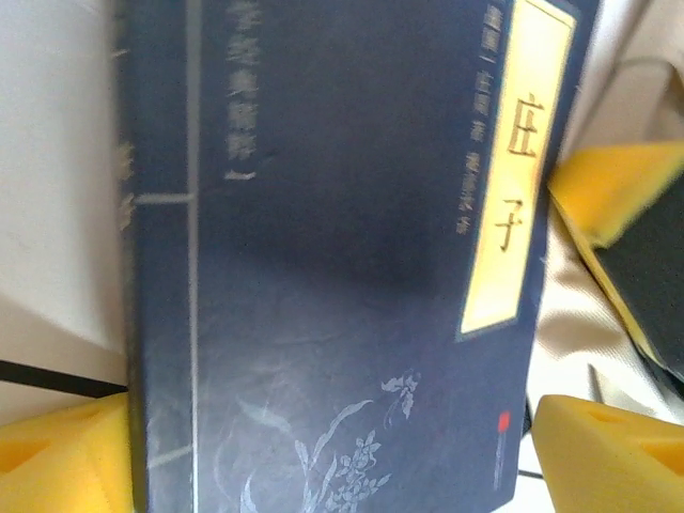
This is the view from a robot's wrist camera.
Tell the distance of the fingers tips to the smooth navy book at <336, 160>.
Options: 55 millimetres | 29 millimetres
55 millimetres
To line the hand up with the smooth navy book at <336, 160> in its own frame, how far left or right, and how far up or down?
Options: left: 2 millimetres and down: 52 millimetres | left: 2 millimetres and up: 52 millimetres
left: 2 millimetres and up: 52 millimetres
